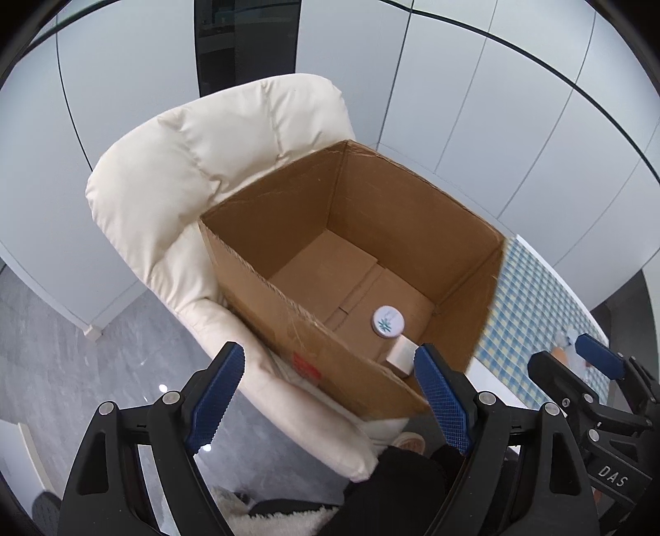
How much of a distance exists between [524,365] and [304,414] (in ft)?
1.45

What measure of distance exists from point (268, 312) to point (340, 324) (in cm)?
20.0

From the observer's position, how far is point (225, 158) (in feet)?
1.13

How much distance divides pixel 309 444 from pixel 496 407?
8.91 inches

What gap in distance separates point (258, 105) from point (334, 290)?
362mm

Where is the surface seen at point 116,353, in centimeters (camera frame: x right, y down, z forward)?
(-82.0, 28.6, 69.6)

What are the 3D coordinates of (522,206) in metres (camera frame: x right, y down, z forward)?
(1.065, -0.402, 1.048)

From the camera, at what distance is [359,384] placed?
0.741 feet

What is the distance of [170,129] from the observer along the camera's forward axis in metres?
0.26

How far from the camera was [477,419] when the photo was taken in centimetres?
6.4

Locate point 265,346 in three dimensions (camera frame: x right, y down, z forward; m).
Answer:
(-0.097, 0.104, 0.374)

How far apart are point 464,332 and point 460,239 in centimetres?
16.4

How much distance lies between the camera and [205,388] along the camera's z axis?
75 millimetres

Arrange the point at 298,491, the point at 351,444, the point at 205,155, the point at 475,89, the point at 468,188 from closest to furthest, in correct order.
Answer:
the point at 351,444 < the point at 205,155 < the point at 298,491 < the point at 475,89 < the point at 468,188

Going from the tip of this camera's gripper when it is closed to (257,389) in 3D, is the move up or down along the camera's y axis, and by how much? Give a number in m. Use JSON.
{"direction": "down", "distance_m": 0.087}

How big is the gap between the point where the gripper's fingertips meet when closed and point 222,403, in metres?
0.06

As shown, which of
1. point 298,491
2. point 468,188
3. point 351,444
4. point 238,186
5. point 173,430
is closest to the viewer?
point 173,430

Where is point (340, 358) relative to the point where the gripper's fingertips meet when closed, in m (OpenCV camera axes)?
(0.011, 0.031, 0.076)

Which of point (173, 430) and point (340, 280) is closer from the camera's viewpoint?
point (173, 430)

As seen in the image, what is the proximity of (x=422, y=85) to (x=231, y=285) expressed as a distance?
1449mm

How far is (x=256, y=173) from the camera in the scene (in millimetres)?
415

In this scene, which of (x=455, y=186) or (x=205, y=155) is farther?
(x=455, y=186)

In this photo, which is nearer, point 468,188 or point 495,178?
point 495,178

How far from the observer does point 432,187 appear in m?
0.33

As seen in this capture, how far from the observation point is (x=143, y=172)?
23.9 cm

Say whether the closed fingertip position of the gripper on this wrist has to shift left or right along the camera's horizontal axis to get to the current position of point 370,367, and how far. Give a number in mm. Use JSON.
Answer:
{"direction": "right", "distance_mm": 32}

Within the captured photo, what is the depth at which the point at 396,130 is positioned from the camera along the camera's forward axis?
134.5 cm
